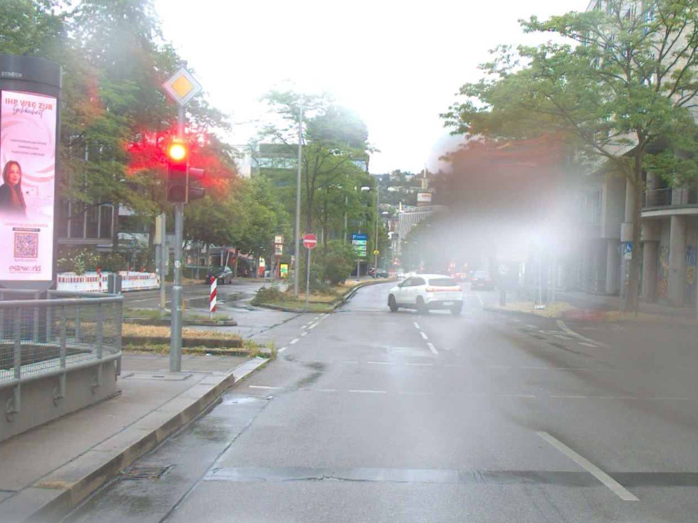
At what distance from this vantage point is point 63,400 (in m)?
8.61

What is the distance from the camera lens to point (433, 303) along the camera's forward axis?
3652cm

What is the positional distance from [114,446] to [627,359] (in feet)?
43.2

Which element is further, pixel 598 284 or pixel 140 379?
pixel 598 284

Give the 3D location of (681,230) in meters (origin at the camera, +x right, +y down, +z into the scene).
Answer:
(17.00, -1.52, 45.19)

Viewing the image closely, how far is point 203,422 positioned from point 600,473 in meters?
4.44

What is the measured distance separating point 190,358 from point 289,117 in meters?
31.6

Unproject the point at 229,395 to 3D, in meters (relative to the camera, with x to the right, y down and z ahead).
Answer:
(-1.52, 1.63, 11.62)

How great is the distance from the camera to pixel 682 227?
45.2m

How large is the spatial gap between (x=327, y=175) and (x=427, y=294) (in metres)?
22.3

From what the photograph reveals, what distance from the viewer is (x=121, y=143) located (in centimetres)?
5264

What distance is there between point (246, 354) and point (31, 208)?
4737mm

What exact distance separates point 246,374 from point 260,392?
6.32ft

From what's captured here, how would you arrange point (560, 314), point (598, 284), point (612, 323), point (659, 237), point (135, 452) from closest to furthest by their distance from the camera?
point (135, 452), point (612, 323), point (560, 314), point (659, 237), point (598, 284)

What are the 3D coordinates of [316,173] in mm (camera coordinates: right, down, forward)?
(-1734, -4528, 49158)

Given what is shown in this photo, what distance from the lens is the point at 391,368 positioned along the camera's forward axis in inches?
611

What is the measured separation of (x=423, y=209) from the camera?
1649 inches

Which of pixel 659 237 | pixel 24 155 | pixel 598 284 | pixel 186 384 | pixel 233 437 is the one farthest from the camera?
pixel 598 284

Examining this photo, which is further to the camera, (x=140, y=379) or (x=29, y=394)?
(x=140, y=379)

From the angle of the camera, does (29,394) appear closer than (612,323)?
Yes

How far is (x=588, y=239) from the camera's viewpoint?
239ft

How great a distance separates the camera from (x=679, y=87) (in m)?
37.8

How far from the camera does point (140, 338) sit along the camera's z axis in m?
17.2
